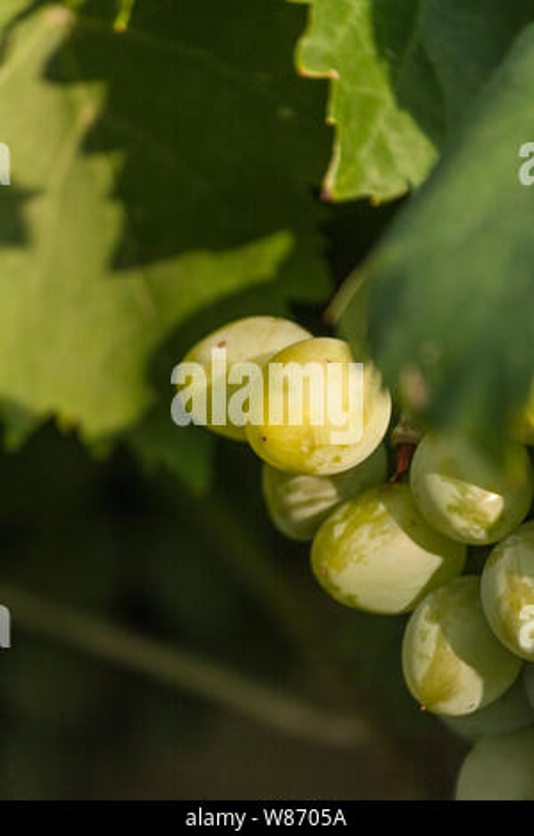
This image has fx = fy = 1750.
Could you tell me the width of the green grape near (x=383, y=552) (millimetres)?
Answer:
17
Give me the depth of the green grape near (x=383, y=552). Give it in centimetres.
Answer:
22.9
